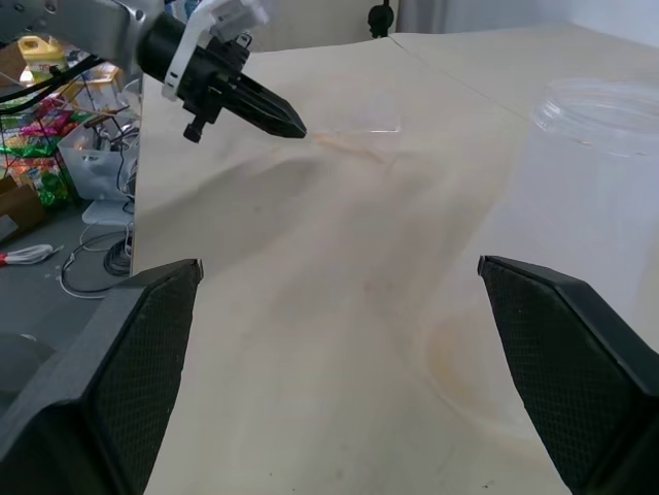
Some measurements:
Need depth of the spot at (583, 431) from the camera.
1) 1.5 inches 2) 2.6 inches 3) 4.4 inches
2
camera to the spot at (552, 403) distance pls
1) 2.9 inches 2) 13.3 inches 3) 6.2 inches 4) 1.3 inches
1
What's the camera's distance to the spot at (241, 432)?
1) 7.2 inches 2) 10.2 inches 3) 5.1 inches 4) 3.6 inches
1
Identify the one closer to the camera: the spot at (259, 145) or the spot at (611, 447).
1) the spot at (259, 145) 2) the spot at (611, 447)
2
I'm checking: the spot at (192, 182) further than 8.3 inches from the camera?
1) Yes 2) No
1
